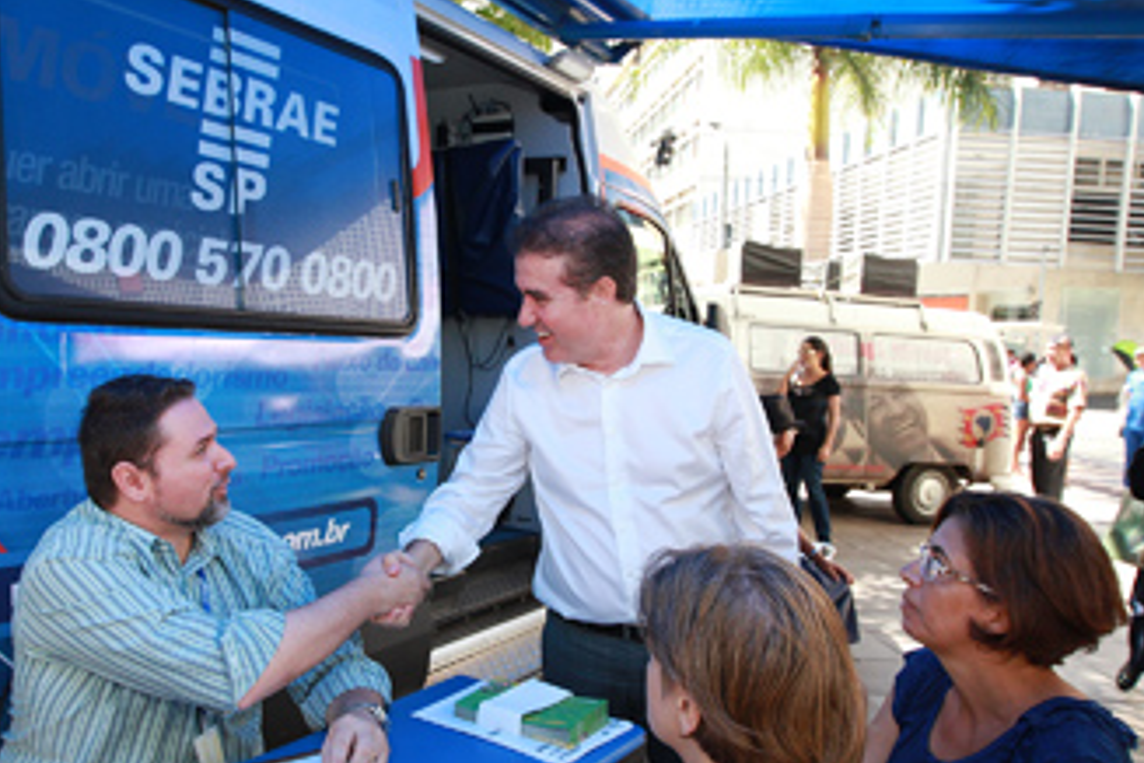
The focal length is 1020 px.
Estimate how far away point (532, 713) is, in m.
2.107
